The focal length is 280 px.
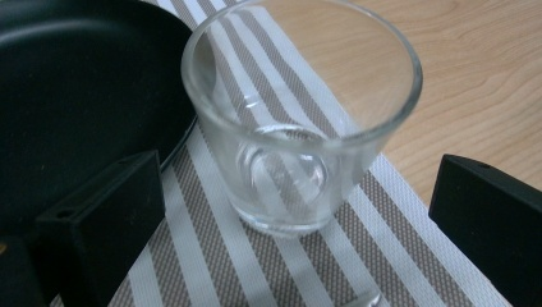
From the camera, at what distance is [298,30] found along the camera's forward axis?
0.400 ft

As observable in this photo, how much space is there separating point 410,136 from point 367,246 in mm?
80

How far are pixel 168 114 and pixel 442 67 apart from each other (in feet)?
0.672

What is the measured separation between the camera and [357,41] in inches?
4.43

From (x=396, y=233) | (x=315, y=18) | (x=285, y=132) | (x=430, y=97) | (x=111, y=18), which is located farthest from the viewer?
(x=111, y=18)

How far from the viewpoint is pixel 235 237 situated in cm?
13.9

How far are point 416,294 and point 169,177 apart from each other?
0.138 metres

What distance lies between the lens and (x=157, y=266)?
13.1 cm

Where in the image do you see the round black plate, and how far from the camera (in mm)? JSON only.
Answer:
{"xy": [77, 90], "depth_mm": 187}

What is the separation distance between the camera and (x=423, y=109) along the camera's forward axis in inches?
7.44

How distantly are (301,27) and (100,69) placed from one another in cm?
15.6

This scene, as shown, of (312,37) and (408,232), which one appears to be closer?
(312,37)

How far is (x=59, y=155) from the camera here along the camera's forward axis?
6.29 inches

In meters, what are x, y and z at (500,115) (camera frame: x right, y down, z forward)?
(0.156, -0.026, 0.187)

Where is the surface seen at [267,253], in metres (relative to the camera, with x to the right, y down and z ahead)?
(-0.002, 0.049, 0.135)

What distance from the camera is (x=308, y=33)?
0.122 meters

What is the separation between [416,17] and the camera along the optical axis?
9.80 inches

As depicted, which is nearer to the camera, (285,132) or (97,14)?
(285,132)
